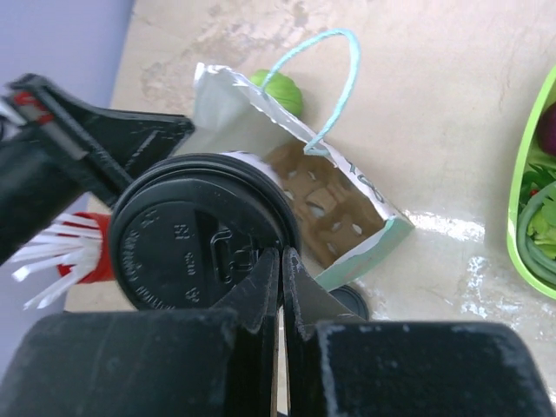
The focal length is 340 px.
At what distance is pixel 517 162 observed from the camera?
0.358m

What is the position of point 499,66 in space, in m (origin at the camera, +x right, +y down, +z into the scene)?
(0.283, -0.195, 0.446)

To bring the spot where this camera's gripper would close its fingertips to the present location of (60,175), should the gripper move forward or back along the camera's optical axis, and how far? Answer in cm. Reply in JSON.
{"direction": "forward", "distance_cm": 7.3}

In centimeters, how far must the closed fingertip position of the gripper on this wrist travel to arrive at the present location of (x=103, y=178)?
15.7

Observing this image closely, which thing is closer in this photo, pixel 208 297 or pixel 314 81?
pixel 208 297

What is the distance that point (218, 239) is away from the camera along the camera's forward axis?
14.2 cm

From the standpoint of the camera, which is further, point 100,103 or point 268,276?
point 100,103

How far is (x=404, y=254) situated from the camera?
468mm

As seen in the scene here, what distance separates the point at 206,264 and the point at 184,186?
0.114ft

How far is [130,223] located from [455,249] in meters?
0.419

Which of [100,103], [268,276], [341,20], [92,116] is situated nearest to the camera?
[268,276]

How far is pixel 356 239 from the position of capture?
46.9 cm

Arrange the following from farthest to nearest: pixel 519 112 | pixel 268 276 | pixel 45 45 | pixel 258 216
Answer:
pixel 45 45
pixel 519 112
pixel 258 216
pixel 268 276

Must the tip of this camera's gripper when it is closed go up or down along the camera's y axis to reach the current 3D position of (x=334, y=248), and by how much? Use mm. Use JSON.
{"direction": "down", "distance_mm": 30}

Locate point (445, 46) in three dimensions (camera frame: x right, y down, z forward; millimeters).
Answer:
(225, -235, 474)

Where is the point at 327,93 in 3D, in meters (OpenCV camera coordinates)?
(0.067, -0.189, 0.534)

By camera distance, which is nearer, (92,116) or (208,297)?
(208,297)

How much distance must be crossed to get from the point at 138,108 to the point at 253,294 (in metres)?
0.704

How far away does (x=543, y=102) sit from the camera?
35.4cm

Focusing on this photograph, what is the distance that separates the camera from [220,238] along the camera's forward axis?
5.57 inches

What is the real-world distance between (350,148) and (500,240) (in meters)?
0.233

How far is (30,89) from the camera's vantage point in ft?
0.653

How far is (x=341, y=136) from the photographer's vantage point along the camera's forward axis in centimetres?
51.8

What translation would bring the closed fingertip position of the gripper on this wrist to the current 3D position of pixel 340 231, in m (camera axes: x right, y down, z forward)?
(0.078, 0.006, 0.321)

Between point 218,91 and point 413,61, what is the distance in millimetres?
314

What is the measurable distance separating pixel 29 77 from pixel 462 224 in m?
0.466

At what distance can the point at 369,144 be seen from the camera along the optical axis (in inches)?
19.74
